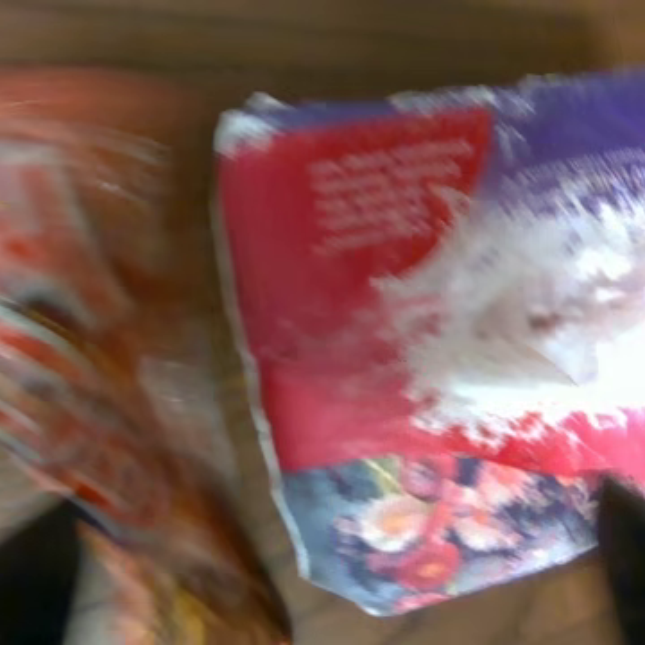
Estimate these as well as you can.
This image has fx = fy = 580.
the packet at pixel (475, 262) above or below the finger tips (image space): Above.
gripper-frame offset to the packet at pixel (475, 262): Right by 0.036 m, up by 0.027 m, forward by 0.058 m.
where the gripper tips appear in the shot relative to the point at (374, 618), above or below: Above.
